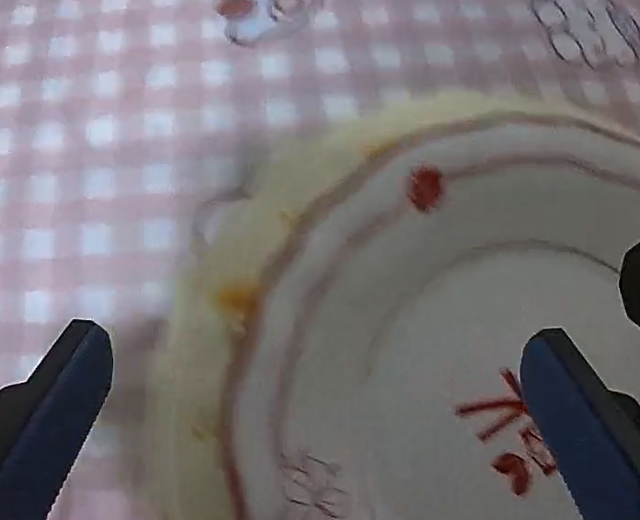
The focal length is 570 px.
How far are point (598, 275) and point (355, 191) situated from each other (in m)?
0.09

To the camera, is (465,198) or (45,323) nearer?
(465,198)

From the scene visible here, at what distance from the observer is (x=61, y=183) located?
205 mm

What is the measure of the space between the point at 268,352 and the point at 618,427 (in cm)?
8.7

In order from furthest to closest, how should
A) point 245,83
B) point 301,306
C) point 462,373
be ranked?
point 245,83 > point 462,373 > point 301,306

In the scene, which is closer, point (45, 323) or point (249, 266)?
point (249, 266)

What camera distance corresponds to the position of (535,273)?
17.5cm

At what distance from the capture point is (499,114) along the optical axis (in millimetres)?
166

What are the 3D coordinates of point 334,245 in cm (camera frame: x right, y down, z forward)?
(0.4, -0.4, 15.0)

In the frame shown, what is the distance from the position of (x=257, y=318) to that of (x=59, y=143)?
12.7cm

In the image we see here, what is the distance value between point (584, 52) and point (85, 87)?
23.2 centimetres

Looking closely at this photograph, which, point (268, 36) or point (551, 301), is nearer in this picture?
point (551, 301)

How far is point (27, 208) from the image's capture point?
20.0cm

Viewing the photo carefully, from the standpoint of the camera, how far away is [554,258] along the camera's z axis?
0.17 m

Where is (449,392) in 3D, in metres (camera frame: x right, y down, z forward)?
(0.038, 0.040, 0.164)

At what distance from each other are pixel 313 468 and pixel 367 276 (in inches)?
2.12

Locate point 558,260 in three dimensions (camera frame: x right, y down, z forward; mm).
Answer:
(78, 2, 175)

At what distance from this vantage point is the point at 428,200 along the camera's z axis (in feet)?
0.52

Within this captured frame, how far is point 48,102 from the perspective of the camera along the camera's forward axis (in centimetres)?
21.6

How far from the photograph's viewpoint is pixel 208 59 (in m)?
0.23

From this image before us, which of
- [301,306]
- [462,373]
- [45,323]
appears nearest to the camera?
[301,306]

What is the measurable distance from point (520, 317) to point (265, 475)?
9.2 cm

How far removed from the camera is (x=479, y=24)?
0.789 ft
